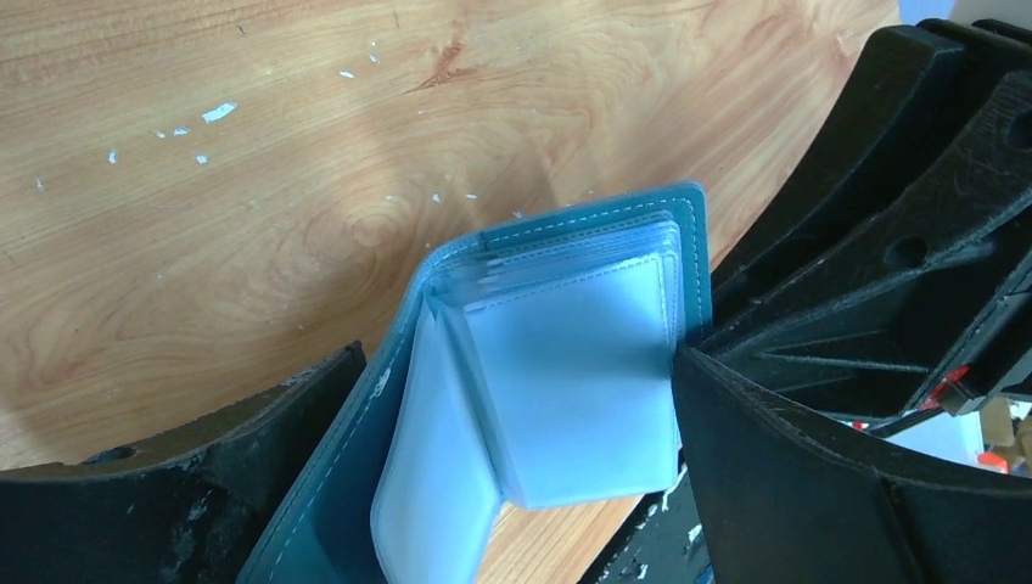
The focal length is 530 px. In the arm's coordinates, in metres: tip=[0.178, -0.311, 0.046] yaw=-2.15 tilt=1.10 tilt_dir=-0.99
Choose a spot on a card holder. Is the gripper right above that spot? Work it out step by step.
Card holder: pixel (313, 548)
Where the gripper would land: (520, 358)
Error right in the image: about -0.062 m
Error up in the image: about -0.032 m
Image right, in the arm's axes = (cos(yaw), sin(yaw)) = (cos(-2.15), sin(-2.15)) = (-0.547, -0.837)
Image up, in the arm's axes = (-sin(yaw), cos(yaw)) = (0.837, -0.547)
Move = error right * image right + error up * image up = -0.062 * (-0.547, -0.837) + (-0.032) * (0.837, -0.547) = (0.007, 0.069) m
New position = tip + move = (0.178, -0.311) + (0.007, 0.069) = (0.185, -0.242) m
Distance to move = sqrt(0.007^2 + 0.069^2) = 0.069 m
Lined up (within 0.02 m)? 0.069 >= 0.02, so no
